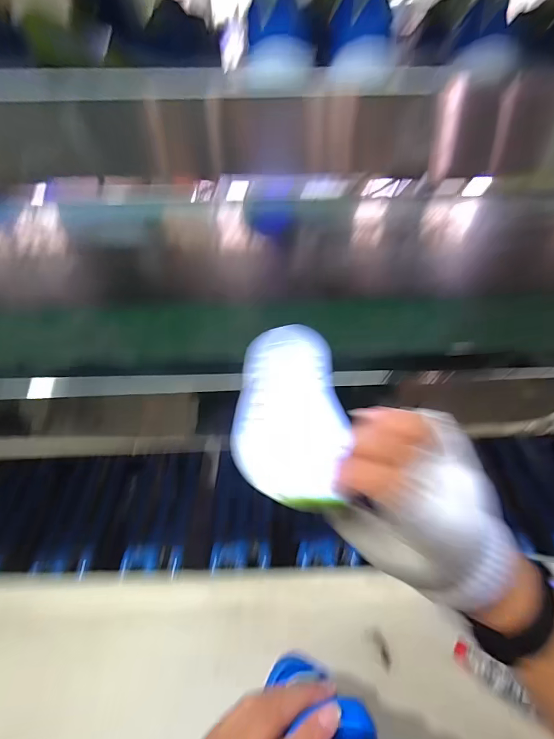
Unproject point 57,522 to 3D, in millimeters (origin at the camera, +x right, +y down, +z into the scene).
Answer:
(-368, 256, 652)

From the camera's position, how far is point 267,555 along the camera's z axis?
0.62m

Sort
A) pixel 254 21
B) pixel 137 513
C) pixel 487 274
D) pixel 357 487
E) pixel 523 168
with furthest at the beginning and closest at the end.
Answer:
pixel 137 513 → pixel 487 274 → pixel 523 168 → pixel 254 21 → pixel 357 487

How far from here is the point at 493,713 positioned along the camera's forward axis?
40.0 centimetres

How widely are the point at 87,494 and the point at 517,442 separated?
810mm

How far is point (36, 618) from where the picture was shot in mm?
500

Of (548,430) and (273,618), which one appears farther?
(548,430)

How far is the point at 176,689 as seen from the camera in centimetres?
44.3

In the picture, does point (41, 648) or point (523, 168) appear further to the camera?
point (523, 168)

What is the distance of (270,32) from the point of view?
34.4 centimetres

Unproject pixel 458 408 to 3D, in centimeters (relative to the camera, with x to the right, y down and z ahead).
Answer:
(30.0, 6.4, 64.5)

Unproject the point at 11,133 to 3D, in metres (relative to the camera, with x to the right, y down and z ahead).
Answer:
(-0.234, -0.208, 0.344)

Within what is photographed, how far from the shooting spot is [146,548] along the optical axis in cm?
63.2

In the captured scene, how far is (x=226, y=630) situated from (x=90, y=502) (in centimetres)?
33.7

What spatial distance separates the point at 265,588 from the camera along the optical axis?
510 mm

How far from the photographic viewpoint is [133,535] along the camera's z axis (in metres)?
0.65

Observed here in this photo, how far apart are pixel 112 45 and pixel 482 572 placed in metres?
0.69

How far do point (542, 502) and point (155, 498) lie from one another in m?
0.71

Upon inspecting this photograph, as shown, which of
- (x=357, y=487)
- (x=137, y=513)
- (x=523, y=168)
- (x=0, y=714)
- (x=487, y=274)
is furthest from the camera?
(x=137, y=513)

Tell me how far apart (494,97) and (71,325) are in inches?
22.59

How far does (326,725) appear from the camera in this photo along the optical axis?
10.13 inches

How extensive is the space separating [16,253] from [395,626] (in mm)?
801
